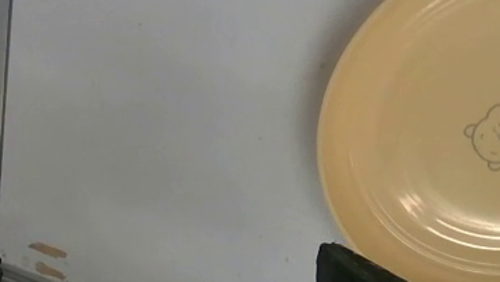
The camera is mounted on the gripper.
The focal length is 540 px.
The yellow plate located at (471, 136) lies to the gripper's right.
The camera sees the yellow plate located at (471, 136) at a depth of 28.2 cm.
